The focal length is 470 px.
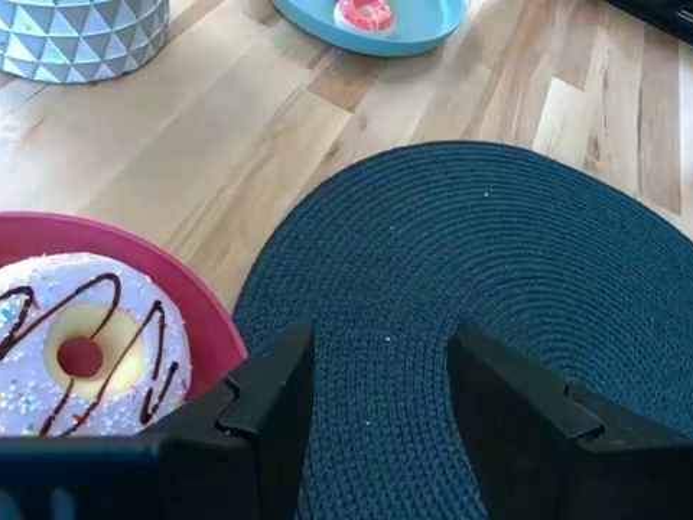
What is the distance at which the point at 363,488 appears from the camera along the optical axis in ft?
0.676

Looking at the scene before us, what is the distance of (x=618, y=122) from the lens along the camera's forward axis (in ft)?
1.384

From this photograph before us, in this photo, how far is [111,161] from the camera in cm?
26.4

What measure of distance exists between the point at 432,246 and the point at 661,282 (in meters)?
0.174

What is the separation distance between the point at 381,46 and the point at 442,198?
136 millimetres

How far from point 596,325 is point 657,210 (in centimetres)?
14.6

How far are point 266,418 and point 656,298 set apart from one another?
1.102 feet

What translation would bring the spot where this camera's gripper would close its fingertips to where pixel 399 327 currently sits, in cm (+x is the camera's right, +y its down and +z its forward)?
(1.8, 1.6, 14.4)

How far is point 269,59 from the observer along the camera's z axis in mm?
344

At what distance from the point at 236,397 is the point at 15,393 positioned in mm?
124

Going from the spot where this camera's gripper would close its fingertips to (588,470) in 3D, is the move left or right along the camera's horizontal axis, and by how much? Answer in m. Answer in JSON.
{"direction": "right", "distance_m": 0.019}

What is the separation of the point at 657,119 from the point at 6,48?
519 mm

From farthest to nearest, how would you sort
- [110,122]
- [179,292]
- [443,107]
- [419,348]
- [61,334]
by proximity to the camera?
[443,107] > [110,122] > [419,348] > [179,292] > [61,334]

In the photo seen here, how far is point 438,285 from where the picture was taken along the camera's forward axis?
0.274m

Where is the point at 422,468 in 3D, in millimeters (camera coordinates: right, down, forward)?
(36, 98, 218)

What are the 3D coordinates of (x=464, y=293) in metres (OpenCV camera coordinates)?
(0.069, 0.020, 0.276)

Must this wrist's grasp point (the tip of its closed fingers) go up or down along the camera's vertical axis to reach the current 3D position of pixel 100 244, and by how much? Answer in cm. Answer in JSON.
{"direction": "up", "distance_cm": 2.7}

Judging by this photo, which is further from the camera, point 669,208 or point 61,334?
point 669,208

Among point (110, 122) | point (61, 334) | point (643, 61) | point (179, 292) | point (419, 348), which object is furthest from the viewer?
point (643, 61)

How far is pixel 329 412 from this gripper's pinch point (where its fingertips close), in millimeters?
124

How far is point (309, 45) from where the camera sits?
0.365 meters

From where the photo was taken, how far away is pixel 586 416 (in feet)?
0.209

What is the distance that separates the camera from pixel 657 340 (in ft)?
0.972

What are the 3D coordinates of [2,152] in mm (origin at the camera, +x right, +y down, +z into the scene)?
(-185, -58, 249)

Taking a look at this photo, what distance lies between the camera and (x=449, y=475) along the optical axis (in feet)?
0.717

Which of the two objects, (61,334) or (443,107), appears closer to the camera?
(61,334)

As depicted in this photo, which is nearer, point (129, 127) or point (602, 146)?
point (129, 127)
